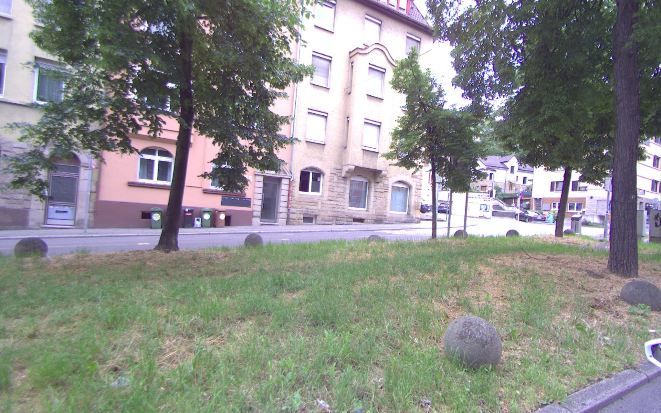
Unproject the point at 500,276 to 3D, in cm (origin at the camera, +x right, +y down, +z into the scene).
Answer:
(295, 115, 599)

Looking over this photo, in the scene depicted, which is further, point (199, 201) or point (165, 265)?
point (199, 201)

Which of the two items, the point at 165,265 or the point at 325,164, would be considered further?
the point at 325,164

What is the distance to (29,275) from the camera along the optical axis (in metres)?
4.74

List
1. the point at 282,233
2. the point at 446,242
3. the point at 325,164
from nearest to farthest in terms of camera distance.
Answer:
the point at 446,242 → the point at 282,233 → the point at 325,164

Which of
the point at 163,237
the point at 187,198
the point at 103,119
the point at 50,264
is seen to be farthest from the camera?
the point at 187,198

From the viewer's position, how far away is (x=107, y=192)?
48.9 ft

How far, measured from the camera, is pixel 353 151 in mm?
20260

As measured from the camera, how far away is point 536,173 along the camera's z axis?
180ft

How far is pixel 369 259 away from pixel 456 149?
5086 mm

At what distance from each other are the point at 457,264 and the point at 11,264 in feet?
25.1

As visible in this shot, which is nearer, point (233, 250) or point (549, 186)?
point (233, 250)

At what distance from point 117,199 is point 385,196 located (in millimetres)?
15108

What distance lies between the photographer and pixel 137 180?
15643 mm

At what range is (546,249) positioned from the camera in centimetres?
881

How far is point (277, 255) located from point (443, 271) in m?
3.38

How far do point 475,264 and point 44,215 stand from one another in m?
16.5

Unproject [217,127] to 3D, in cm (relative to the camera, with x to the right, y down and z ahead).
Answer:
(-200, -136, 587)

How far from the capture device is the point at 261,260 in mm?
6627

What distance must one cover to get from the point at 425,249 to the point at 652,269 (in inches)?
184

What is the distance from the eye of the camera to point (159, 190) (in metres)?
15.9

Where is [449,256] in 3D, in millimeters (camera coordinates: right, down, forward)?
(2486, 986, 7243)

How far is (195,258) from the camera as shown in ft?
21.3
